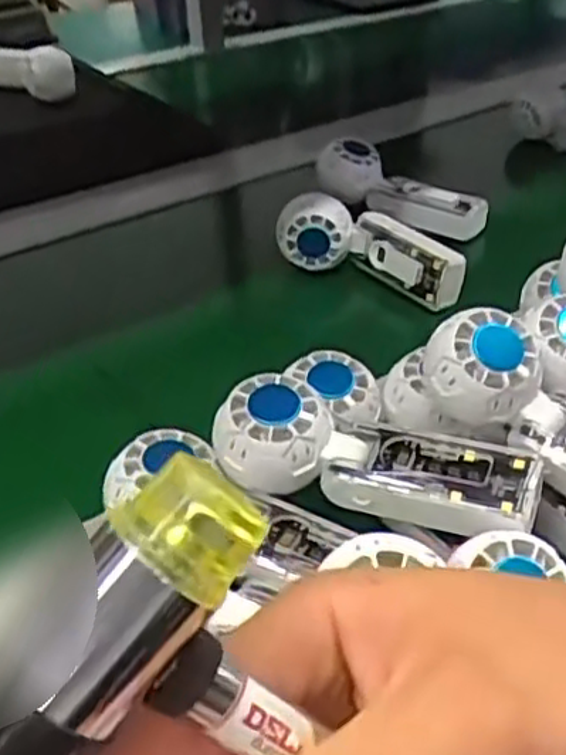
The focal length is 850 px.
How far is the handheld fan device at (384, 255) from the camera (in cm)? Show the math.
Edges: (277, 218), (464, 281)
True size ~ 16.5 cm
Size in pixels = sqrt((464 - 277)**2 + (281 - 218)**2) = 197 px
Distance = focal length * true size / size in pixels = 850 * 16.5 / 197 = 71.2 cm
